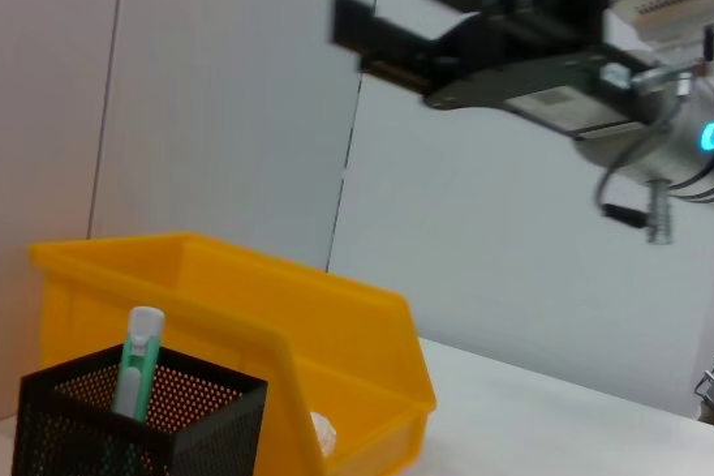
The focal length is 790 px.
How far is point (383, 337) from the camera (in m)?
0.498
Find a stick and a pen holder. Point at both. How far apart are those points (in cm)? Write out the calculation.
Stick: at (138, 361), depth ≈ 35.0 cm
Pen holder: at (136, 459), depth ≈ 28.6 cm
Difference across the image ≈ 2.9 cm
Depth difference = 35.0 - 28.6 = 6.4 cm
Total distance = √(difference across the image² + depth difference²) = √(2.9² + 6.4²) = 7.0 cm
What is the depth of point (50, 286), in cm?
46.1
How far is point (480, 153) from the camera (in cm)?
84.1
